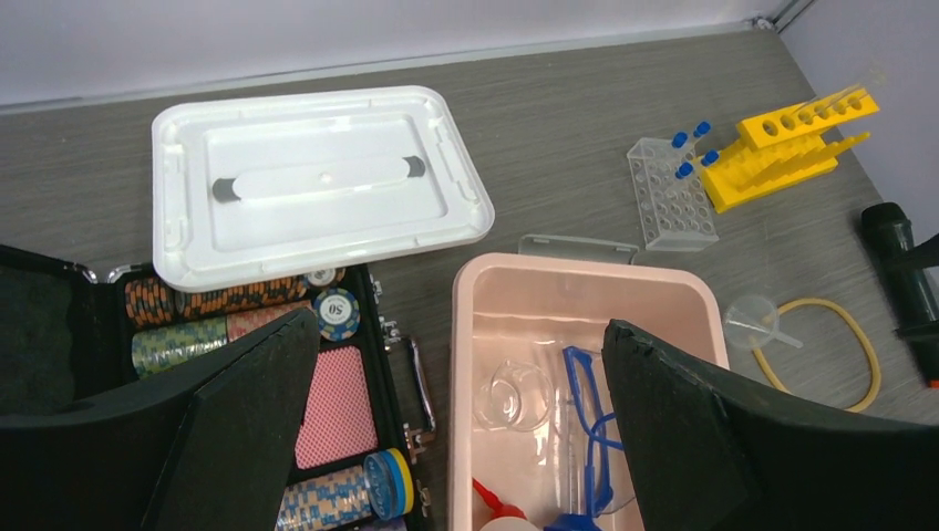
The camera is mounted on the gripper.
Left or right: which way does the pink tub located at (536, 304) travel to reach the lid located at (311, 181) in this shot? Left.
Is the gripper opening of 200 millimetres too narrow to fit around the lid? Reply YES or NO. YES.
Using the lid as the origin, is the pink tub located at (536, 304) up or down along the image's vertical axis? Down.
